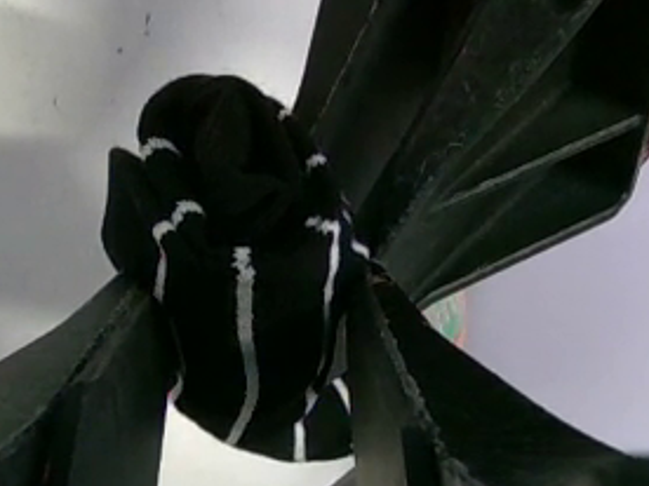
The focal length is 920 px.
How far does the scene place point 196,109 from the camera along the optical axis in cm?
13.2

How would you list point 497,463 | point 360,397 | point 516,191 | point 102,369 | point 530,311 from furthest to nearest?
point 530,311 > point 516,191 > point 360,397 > point 102,369 > point 497,463

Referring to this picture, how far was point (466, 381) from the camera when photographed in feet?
0.311

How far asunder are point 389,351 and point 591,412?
25.30 inches

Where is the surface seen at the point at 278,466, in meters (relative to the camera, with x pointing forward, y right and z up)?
(0.374, -0.018, -0.088)

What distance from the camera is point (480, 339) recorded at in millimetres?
730

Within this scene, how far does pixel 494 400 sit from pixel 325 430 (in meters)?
0.069

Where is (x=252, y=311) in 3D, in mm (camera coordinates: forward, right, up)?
(127, -10, -9)

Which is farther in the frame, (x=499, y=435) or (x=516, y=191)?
(x=516, y=191)

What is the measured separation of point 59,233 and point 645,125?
134mm

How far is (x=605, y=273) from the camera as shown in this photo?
2.288 feet

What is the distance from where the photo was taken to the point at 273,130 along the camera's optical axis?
13.2cm

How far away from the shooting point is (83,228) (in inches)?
9.08

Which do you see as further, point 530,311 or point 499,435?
point 530,311

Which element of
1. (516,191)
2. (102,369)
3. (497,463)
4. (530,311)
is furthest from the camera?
(530,311)

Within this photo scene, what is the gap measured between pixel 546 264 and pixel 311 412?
1.926ft

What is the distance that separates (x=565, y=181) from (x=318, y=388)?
0.074m

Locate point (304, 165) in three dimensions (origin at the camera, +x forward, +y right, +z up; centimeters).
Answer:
(13.4, -0.3, 1.1)

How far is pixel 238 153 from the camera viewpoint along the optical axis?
0.427 feet

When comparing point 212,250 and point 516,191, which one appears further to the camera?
point 516,191

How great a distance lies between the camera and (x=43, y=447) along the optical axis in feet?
0.256

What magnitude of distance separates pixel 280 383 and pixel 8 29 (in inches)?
4.26

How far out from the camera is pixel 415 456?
0.077 m
